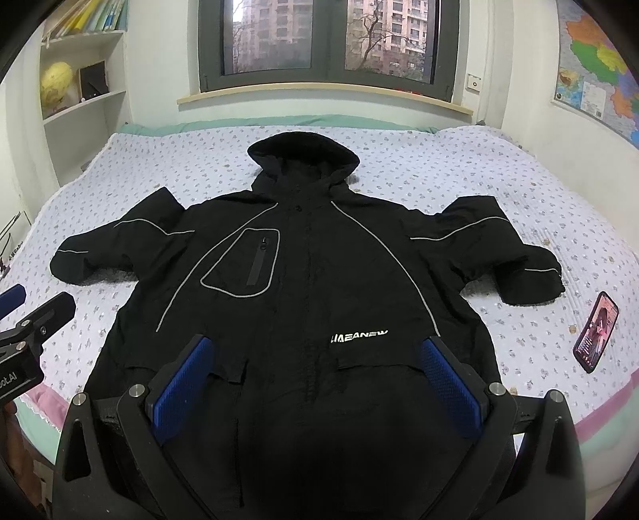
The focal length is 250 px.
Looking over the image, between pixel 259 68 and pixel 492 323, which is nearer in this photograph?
pixel 492 323

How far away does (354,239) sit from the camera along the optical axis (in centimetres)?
44.5

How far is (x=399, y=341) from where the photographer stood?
0.289 meters

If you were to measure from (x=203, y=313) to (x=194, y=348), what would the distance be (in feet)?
0.809

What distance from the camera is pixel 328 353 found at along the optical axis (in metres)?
0.282

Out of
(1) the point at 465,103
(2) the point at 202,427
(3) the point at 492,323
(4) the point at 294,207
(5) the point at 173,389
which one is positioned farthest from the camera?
(1) the point at 465,103

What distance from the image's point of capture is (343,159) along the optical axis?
609mm

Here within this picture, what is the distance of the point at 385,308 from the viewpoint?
13.00 inches

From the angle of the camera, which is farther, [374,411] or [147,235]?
[147,235]

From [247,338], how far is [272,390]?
0.077m

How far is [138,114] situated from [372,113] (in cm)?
124.2

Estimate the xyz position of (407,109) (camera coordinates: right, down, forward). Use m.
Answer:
(0.418, -0.787, 0.914)

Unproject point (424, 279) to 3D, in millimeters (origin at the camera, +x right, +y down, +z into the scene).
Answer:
(171, 4, 374)

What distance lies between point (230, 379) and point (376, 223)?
38.6 centimetres

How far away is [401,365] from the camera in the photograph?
0.263 m

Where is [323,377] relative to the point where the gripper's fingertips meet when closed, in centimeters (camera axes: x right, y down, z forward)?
(0.4, 7.5, 12.9)

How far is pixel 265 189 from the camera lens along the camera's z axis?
1.744 feet

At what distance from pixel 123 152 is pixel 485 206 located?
140.5 centimetres

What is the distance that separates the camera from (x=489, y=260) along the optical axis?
320mm

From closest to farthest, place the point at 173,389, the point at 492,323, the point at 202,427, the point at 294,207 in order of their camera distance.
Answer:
the point at 173,389 → the point at 202,427 → the point at 492,323 → the point at 294,207

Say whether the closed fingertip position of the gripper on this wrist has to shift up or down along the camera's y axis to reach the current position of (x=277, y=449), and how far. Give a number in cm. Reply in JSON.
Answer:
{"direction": "down", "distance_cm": 13.3}

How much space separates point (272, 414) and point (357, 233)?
1.132 ft

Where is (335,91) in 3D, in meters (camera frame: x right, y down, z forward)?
(0.075, -0.828, 0.884)

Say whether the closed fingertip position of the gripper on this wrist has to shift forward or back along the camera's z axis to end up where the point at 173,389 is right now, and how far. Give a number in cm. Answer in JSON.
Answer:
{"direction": "back", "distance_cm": 6.0}

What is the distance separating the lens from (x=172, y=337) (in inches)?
10.91

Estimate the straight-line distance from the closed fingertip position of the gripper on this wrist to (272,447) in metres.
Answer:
0.156

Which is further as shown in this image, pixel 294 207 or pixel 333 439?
pixel 294 207
